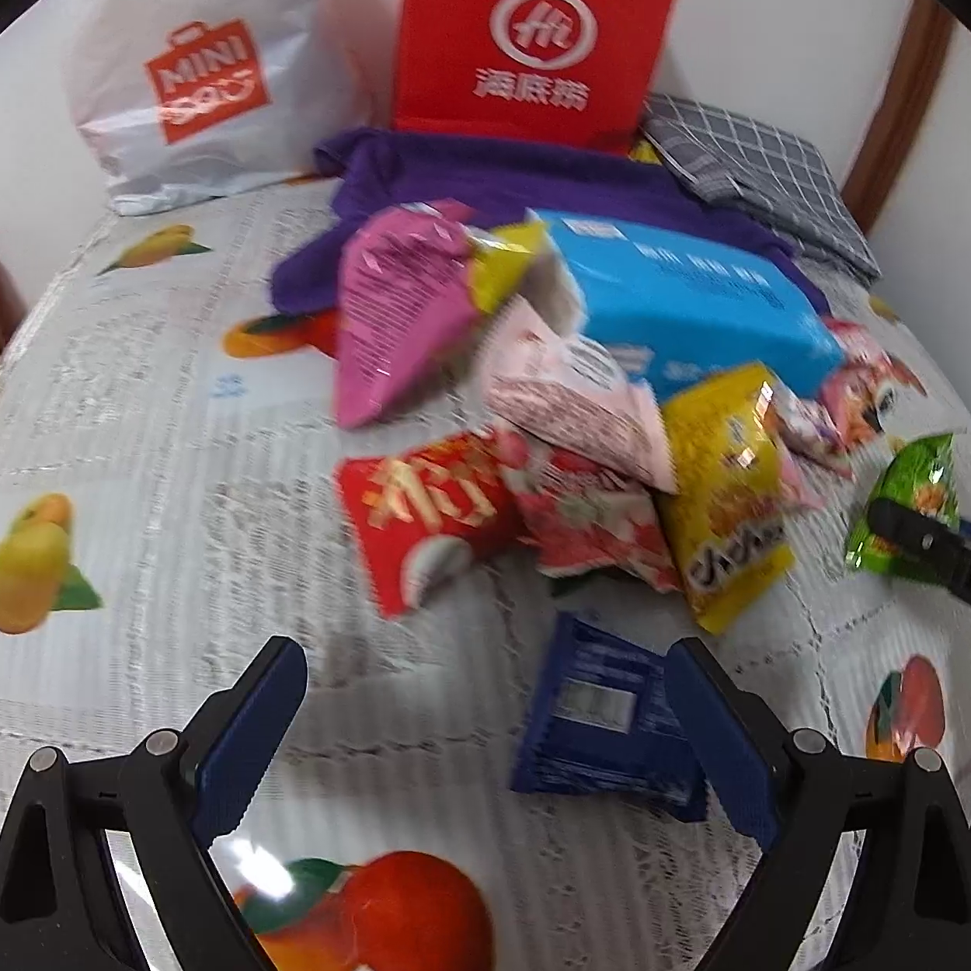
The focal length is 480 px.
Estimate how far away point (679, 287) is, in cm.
16.9
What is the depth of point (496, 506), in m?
0.142
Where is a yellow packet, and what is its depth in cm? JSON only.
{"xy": [725, 513], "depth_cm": 14.4}
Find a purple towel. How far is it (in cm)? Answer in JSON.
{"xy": [501, 179], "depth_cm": 33.4}
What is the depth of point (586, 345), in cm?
16.0
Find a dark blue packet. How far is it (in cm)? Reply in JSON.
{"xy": [604, 730], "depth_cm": 12.0}
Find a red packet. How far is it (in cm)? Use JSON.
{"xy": [432, 509], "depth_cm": 13.7}
